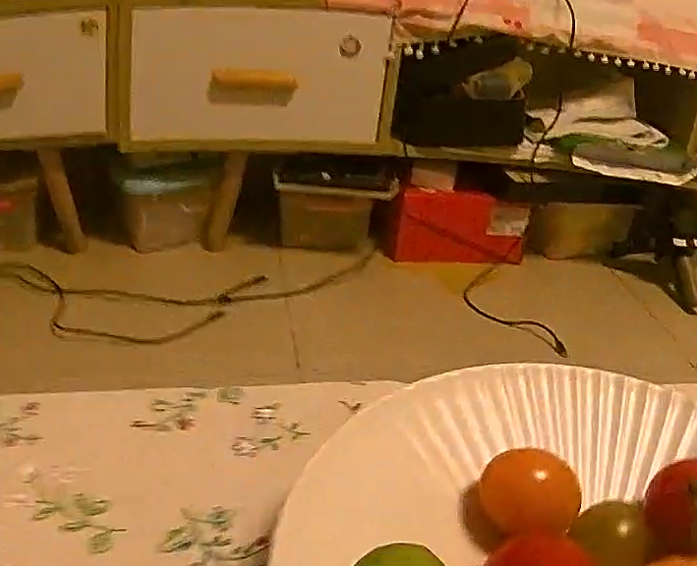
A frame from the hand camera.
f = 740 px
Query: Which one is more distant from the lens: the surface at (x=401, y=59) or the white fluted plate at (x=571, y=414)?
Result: the surface at (x=401, y=59)
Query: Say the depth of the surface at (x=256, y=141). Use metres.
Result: ~1.066 meters
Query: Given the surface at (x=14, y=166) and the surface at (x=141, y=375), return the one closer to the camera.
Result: the surface at (x=141, y=375)
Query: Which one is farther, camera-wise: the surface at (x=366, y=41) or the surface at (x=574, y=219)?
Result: the surface at (x=574, y=219)
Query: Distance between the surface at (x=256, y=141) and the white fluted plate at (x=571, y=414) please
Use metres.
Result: ~0.868 meters
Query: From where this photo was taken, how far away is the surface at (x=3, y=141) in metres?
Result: ~0.992 meters
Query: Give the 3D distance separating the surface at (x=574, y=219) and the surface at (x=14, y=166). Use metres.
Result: ~0.927 meters
